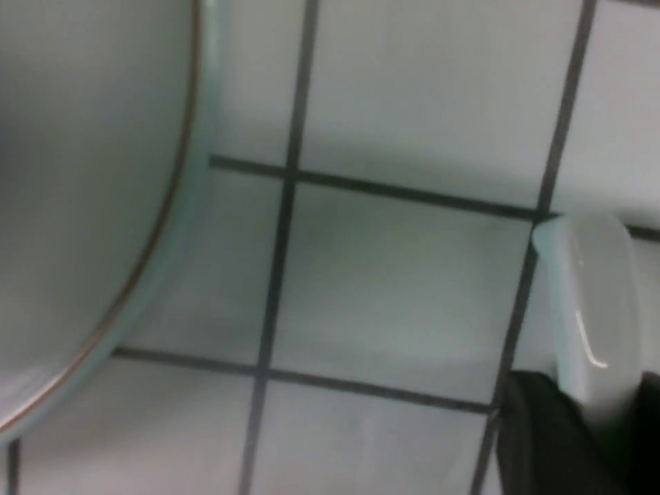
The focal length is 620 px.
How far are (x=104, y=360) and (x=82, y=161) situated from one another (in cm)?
3.8

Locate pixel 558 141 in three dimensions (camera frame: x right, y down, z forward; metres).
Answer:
(0.042, -0.019, 0.113)

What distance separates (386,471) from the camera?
0.126 metres

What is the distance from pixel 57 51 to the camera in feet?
0.363

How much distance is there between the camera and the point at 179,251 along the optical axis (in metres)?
0.119

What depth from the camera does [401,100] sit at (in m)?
0.112

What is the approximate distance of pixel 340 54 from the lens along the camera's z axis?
0.111m

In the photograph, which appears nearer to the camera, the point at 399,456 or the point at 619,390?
the point at 619,390

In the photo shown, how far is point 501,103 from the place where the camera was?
0.112 m

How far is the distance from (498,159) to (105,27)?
7.3 cm

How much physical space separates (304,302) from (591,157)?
0.060 metres

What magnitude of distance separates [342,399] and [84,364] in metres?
0.049

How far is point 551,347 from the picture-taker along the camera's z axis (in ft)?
0.394

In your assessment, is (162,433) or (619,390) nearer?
(619,390)

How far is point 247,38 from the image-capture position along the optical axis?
0.365ft

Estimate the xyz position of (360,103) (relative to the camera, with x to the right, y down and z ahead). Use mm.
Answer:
(6, -26, 113)

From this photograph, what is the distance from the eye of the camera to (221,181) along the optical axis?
0.116 metres

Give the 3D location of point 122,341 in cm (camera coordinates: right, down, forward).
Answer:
(-4.0, 1.8, 12.3)

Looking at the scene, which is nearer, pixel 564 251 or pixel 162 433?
pixel 564 251

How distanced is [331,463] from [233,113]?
71 millimetres
